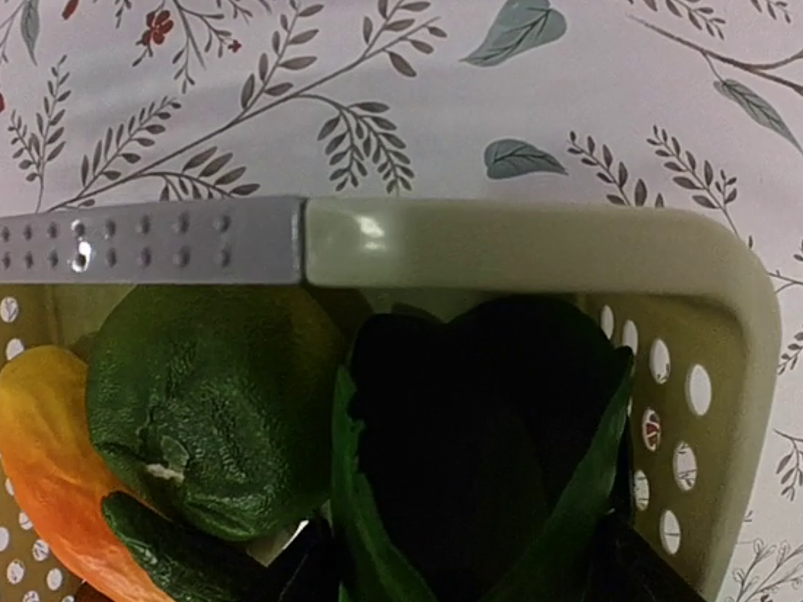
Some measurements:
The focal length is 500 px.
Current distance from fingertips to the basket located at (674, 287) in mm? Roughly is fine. 68
